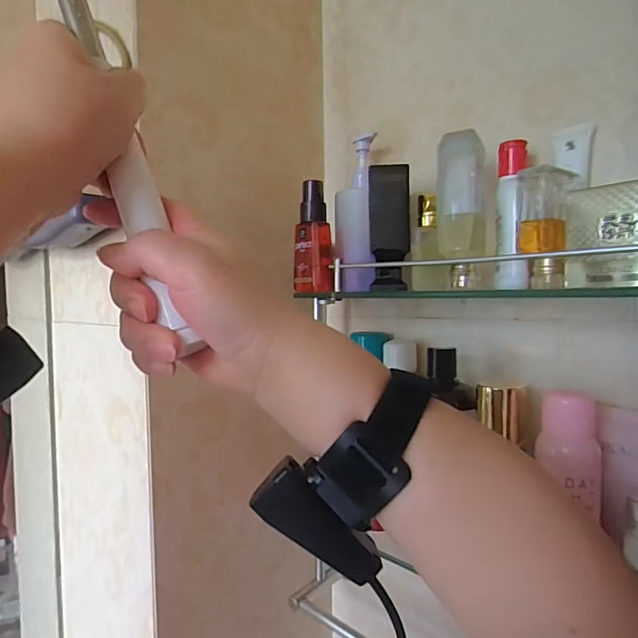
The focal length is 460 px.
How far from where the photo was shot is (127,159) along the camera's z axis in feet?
0.782

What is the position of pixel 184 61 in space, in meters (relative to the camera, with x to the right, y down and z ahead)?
(-0.130, -0.249, 0.446)

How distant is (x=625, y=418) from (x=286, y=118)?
468 millimetres

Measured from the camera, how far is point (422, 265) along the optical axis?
0.409 m

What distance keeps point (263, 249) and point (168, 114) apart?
166 mm

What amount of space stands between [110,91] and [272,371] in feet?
0.505

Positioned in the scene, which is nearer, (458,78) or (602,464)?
(602,464)

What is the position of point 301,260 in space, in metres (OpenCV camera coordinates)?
(-0.018, -0.063, 0.491)

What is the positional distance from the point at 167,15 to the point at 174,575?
0.538 meters

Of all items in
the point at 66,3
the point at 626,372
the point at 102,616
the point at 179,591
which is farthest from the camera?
the point at 102,616

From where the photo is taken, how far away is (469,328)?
18.83 inches

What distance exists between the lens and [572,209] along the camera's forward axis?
1.103 feet

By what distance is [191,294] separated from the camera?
0.210 metres

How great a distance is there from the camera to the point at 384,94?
21.13 inches

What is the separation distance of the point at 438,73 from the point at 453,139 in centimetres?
15.3

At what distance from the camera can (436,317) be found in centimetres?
50.4

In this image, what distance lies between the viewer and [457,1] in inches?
18.44

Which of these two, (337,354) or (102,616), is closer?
(337,354)

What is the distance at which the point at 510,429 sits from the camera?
36.5cm

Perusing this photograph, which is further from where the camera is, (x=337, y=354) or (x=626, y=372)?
(x=626, y=372)

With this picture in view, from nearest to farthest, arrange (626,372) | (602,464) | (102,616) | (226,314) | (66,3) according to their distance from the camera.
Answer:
(226,314), (66,3), (602,464), (626,372), (102,616)

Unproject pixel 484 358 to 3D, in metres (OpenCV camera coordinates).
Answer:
(0.168, 0.040, 0.467)

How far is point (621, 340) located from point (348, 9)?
1.583 feet
